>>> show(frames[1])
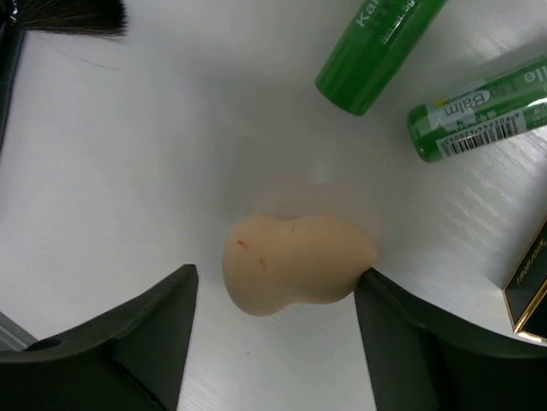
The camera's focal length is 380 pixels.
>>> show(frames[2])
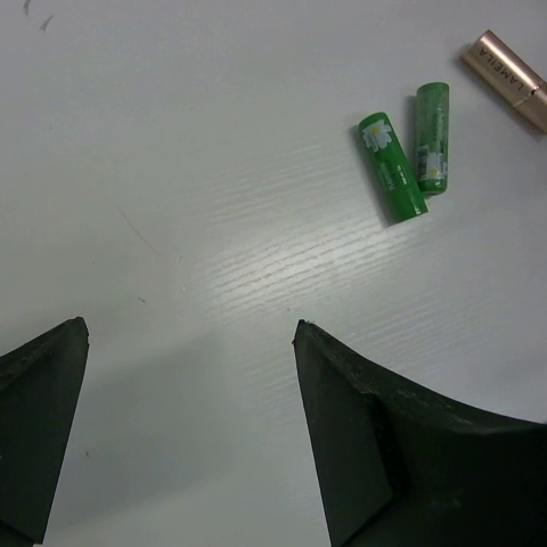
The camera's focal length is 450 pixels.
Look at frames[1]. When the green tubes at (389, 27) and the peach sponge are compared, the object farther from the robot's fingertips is the green tubes.
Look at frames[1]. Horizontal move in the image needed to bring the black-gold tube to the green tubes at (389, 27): left.
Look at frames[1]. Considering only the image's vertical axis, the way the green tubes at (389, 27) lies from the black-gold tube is up.
